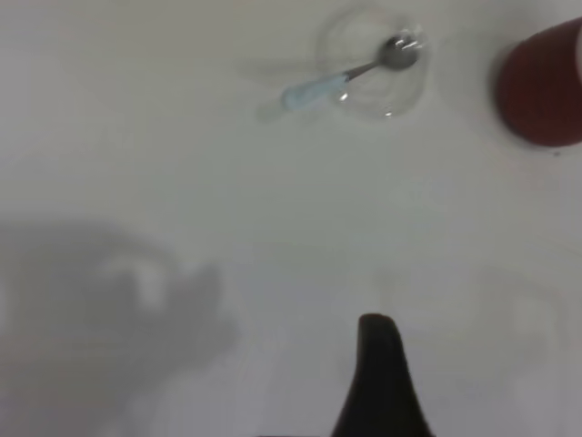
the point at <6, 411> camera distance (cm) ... 33.2
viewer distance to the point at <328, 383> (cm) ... 40.1
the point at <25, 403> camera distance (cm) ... 33.6
